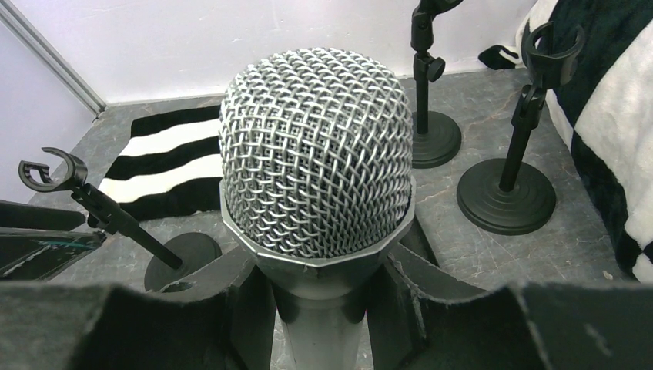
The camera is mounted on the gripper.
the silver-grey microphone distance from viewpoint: 6.7 cm
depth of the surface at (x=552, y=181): 42.2 cm
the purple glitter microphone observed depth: Not found
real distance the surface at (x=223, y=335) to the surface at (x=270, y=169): 3.2 cm
